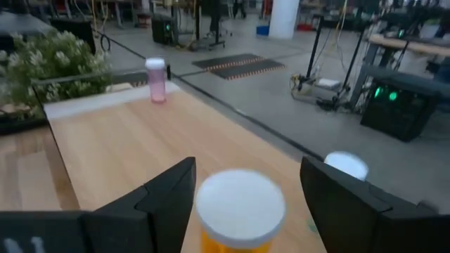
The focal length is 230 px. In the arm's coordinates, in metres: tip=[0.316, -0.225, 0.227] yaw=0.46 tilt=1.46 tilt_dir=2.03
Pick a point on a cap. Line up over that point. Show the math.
Cap: at (240, 200)
Where the gripper would land: (246, 188)
Gap right in the image ≈ -0.003 m
Gap up in the image ≈ -0.008 m
Image right, in the arm's axes = (cos(yaw), sin(yaw)) = (cos(0.46), sin(0.46)) = (0.896, 0.444)
Image up, in the arm's axes = (-sin(yaw), cos(yaw)) = (-0.444, 0.896)
Move = gap right × image right + gap up × image up = -0.003 × (0.896, 0.444) + (-0.008) × (-0.444, 0.896) = (0.001, -0.009) m
Target = tip + move = (0.316, -0.225) + (0.001, -0.009) = (0.317, -0.234) m
Length of the move = √(0.001² + (-0.009)²) = 0.009 m
Lined up to begin with (within 0.02 m)? 0.009 < 0.02, so yes
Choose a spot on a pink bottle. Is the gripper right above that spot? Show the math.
Pink bottle: at (155, 64)
Where the gripper would land: (246, 188)
Gap right in the image ≈ -0.114 m
Gap up in the image ≈ 0.245 m
Image right, in the arm's axes = (cos(yaw), sin(yaw)) = (cos(0.46), sin(0.46)) = (0.896, 0.444)
Image up, in the arm's axes = (-sin(yaw), cos(yaw)) = (-0.444, 0.896)
Move = gap right × image right + gap up × image up = -0.114 × (0.896, 0.444) + 0.245 × (-0.444, 0.896) = (-0.211, 0.169) m
Target = tip + move = (0.316, -0.225) + (-0.211, 0.169) = (0.105, -0.056) m
Length of the move = √((-0.211)² + 0.169²) = 0.270 m
Lined up (within 0.02 m)? 0.270 ≥ 0.02, so no
